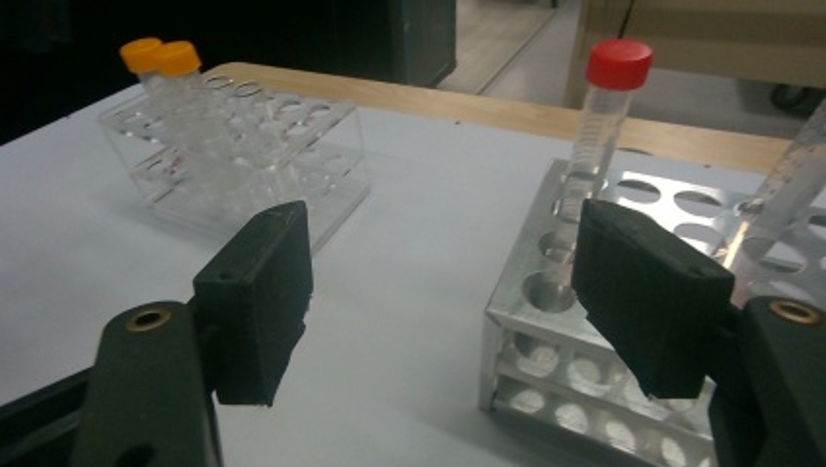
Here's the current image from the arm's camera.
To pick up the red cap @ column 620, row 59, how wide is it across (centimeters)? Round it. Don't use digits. Two centimetres
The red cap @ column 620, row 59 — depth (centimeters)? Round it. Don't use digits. Fifteen centimetres
